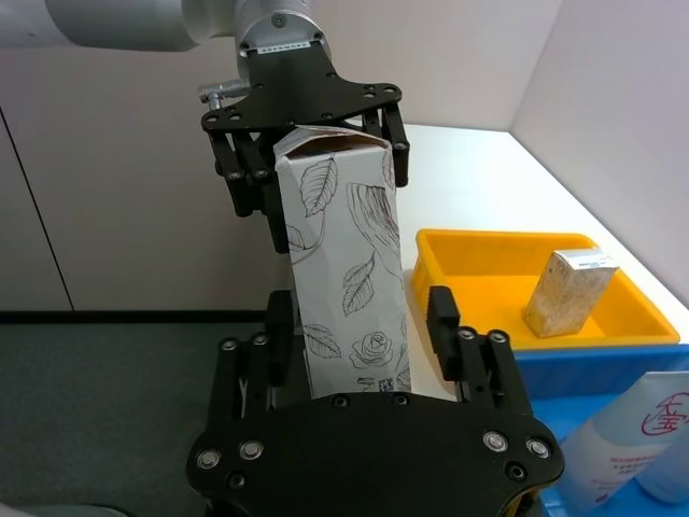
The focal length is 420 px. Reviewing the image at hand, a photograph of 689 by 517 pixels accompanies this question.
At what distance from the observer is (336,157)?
0.125 m

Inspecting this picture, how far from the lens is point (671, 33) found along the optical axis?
59.8cm

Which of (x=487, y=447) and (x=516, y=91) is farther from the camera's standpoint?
(x=516, y=91)

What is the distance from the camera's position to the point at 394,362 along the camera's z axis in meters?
0.139

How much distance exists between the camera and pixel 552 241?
1.772 ft

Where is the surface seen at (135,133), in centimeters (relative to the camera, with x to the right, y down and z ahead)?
(-43.8, -25.7, 87.0)

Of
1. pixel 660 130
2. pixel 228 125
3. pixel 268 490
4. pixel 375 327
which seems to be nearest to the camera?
pixel 268 490

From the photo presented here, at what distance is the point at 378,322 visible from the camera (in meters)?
0.131

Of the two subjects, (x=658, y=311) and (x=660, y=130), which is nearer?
(x=658, y=311)

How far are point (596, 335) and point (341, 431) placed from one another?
0.501 metres

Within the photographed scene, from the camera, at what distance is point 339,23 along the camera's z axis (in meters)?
0.815

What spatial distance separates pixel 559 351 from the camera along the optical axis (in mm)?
388

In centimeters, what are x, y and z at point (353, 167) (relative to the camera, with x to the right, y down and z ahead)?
(0.2, -2.7, 12.7)

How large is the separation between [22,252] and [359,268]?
1.218 meters

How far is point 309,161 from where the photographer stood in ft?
0.384

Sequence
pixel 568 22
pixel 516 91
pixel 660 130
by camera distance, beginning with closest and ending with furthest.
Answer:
pixel 660 130, pixel 568 22, pixel 516 91

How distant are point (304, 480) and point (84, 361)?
4.172ft

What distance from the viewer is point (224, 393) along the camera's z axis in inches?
5.32

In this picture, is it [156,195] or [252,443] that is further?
[156,195]

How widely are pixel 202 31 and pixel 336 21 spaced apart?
1.819ft

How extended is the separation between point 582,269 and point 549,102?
55.9 cm

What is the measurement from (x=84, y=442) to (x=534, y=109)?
126.4cm

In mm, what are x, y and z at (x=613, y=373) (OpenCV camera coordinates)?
(262, 114, 411)
